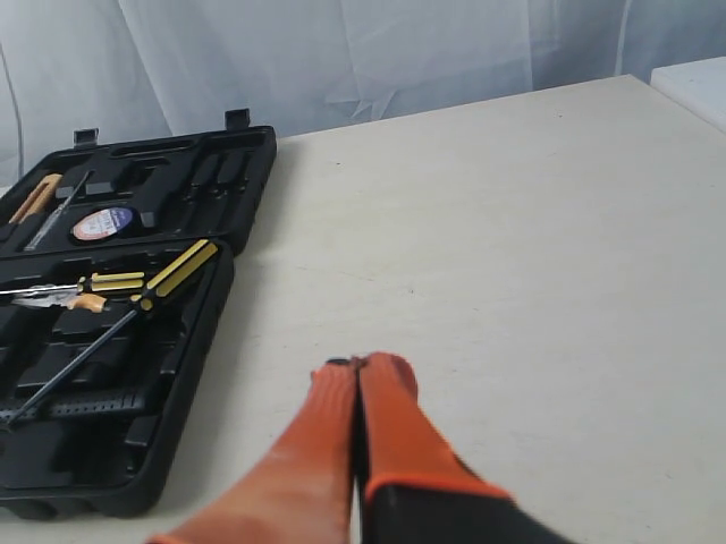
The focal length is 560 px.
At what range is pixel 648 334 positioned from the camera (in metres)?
0.337

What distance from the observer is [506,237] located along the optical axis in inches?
17.20

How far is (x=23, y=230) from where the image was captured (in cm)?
51.3

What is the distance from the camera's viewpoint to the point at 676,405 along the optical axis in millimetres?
296

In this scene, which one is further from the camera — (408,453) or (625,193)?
(625,193)

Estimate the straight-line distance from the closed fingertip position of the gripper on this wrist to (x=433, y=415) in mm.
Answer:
208

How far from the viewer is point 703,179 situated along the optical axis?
456 millimetres

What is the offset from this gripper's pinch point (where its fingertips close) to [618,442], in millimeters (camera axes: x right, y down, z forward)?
(130, 66, 164)

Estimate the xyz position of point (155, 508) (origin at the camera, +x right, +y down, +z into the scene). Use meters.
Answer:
(-0.107, 0.136, 0.295)

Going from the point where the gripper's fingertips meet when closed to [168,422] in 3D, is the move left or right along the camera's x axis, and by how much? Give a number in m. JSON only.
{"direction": "left", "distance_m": 0.107}

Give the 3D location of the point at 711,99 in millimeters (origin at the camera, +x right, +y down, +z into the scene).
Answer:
(335, -144, 541)

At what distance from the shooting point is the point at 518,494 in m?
0.271

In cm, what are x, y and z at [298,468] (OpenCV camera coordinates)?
(-0.8, 2.9, 7.5)

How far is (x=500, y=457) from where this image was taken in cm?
28.8

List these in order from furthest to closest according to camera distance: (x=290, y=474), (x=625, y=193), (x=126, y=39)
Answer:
(x=126, y=39)
(x=625, y=193)
(x=290, y=474)

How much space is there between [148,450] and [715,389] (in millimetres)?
301

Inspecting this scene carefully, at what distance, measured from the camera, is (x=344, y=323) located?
387 mm

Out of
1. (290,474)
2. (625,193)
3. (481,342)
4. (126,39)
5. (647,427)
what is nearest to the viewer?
(290,474)

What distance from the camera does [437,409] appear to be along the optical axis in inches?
12.48

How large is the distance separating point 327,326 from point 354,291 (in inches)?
1.52

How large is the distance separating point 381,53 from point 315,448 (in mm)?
677

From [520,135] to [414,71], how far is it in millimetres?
206

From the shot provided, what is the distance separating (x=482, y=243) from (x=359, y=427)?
0.353 metres

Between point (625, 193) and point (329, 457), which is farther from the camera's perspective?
point (625, 193)

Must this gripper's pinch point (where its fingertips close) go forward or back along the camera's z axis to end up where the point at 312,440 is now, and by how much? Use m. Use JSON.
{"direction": "back", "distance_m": 0.038}

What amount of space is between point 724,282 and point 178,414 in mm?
347

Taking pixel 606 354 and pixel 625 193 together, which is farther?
pixel 625 193
